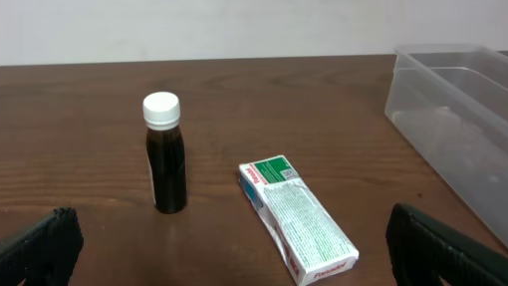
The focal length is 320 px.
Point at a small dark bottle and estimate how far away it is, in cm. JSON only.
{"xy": [160, 105], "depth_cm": 25.8}
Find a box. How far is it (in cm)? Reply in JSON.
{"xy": [320, 254], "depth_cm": 24.0}
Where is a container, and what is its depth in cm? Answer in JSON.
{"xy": [464, 111], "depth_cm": 31.0}
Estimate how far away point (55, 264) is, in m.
0.083
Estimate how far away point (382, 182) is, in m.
0.346
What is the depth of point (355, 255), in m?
0.245
